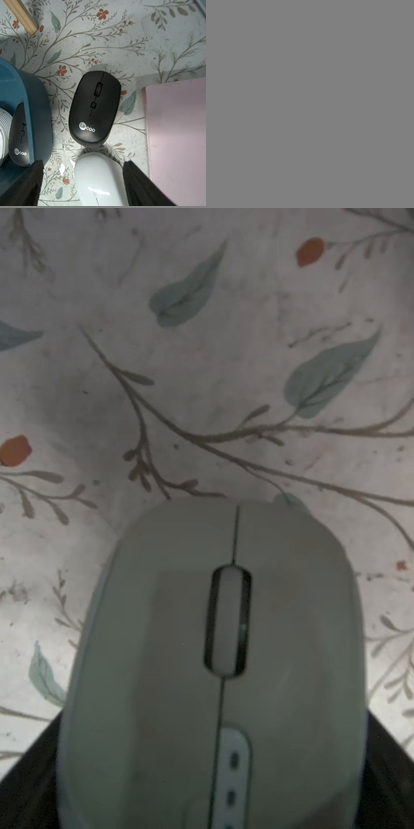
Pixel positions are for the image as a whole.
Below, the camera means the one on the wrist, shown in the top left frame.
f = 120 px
what depth is the spot at pixel x=164, y=154 at
A. 298 mm
B. 81 mm
C. 570 mm
D. 156 mm
D. 156 mm
I want to know how far the spot at pixel x=180, y=125 is from the black mouse at x=19, y=135.
A. 107 mm
B. 400 mm
C. 207 mm
C. 207 mm
depth from camera for the black mouse at x=19, y=135
A. 149 mm
B. 277 mm
A. 149 mm
Which of the spot at pixel x=191, y=112 and the spot at pixel x=54, y=104 is the camera farther from?
A. the spot at pixel x=191, y=112
B. the spot at pixel x=54, y=104
B. the spot at pixel x=54, y=104
